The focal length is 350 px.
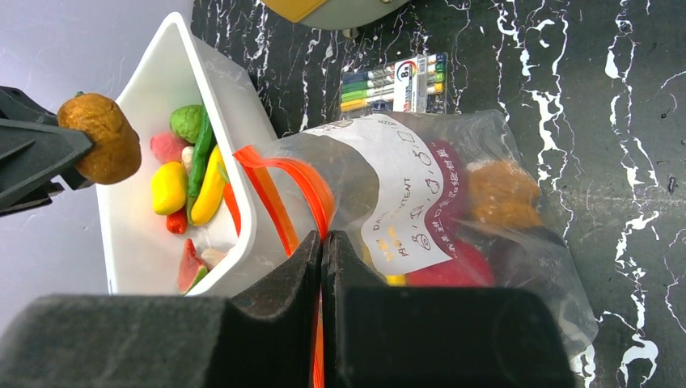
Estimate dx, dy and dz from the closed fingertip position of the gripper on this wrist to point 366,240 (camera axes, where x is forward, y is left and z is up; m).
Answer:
(0.020, -0.020, -0.003)

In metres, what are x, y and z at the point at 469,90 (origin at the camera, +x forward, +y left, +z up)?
(0.380, -0.137, 0.117)

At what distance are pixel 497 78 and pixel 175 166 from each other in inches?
21.23

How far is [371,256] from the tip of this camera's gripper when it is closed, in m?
0.030

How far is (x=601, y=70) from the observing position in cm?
31.0

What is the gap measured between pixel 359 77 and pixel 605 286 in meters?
0.351

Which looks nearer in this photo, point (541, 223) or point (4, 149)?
point (4, 149)

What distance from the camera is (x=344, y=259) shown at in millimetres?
108

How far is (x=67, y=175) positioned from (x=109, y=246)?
0.977 feet

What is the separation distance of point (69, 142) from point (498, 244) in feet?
1.067

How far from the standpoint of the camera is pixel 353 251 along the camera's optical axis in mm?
119

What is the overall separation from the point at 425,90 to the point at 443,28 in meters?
0.081

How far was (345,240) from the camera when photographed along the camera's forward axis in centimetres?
13.2

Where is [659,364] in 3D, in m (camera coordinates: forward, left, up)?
(0.261, -0.238, -0.126)

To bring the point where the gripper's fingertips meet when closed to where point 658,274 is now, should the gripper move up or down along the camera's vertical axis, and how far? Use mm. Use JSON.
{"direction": "down", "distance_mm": 42}

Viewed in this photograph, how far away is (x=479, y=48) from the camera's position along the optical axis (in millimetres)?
380

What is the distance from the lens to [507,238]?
294 millimetres

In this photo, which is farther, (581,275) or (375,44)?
(375,44)

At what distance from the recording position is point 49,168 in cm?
23.2

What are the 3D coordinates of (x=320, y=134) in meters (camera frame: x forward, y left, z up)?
(0.181, 0.012, 0.032)

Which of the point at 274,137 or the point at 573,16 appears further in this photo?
the point at 274,137

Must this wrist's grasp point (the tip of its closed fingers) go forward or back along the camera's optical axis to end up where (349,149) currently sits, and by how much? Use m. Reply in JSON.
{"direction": "forward", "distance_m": 0.027}

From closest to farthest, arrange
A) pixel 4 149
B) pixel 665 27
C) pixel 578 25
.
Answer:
pixel 4 149 < pixel 665 27 < pixel 578 25

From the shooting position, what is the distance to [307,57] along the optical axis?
54.1cm

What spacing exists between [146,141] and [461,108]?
58.0 cm

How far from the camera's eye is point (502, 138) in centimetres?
34.4

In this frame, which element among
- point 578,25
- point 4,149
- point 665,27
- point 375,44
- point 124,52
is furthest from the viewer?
point 124,52
